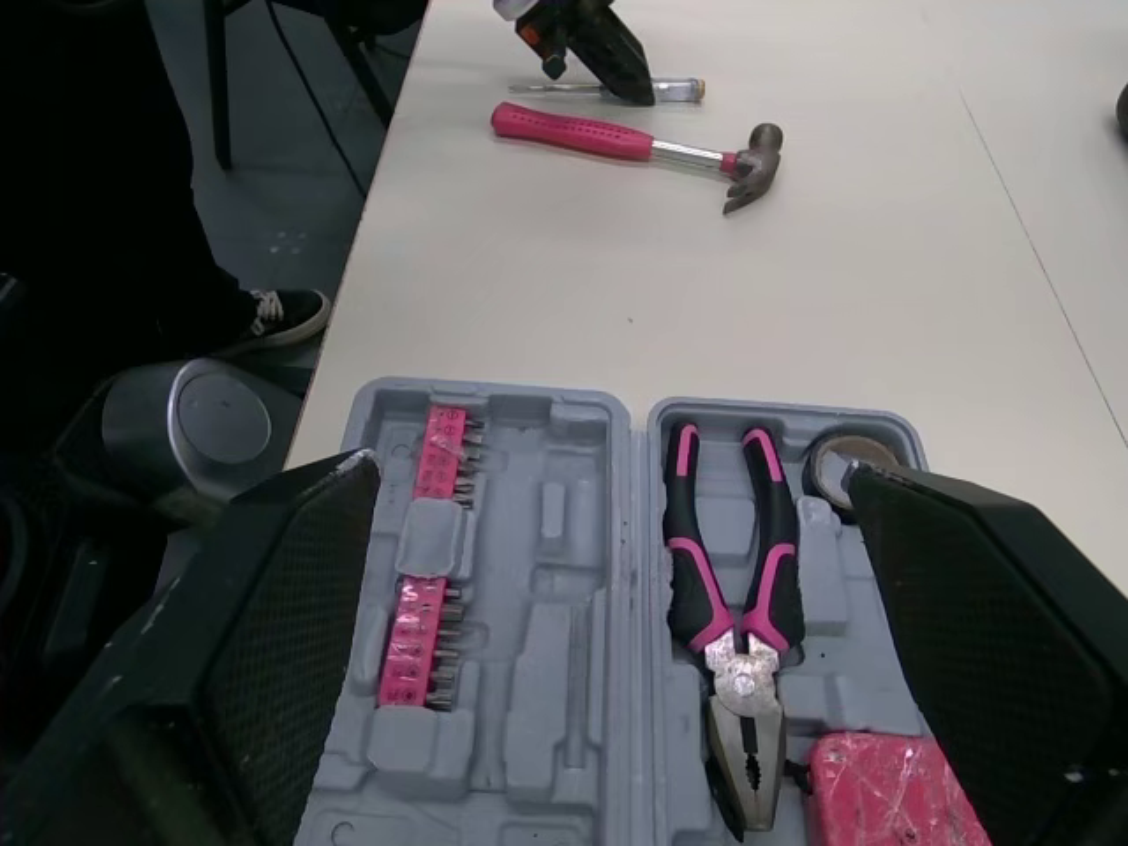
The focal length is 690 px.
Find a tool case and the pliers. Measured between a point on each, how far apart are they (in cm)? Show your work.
Tool case: at (566, 741), depth: about 23.6 cm
Pliers: at (742, 651), depth: about 25.6 cm
Offset in the image plane: about 7.0 cm
Depth offset = 25.6 - 23.6 = 2.0 cm
Distance = sqrt(offset in the image plane^2 + depth offset^2) = sqrt(7.0^2 + 2.0^2) = 7.3 cm
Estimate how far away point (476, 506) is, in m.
0.289
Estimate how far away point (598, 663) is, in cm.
24.9
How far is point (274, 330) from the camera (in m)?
1.176
